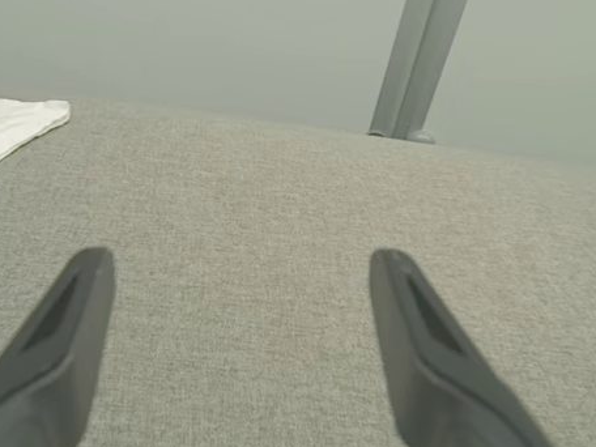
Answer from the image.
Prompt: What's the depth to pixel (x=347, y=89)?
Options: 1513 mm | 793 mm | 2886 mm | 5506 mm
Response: 793 mm

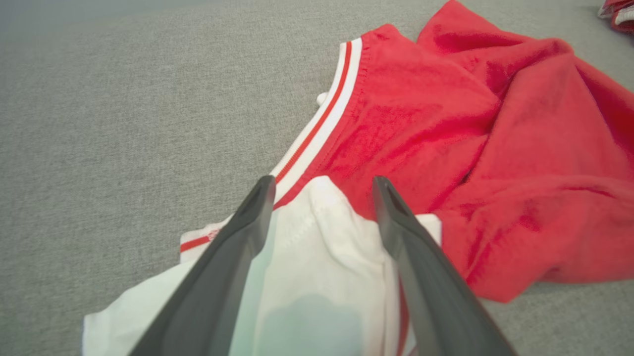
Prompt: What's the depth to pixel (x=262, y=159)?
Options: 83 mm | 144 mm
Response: 144 mm

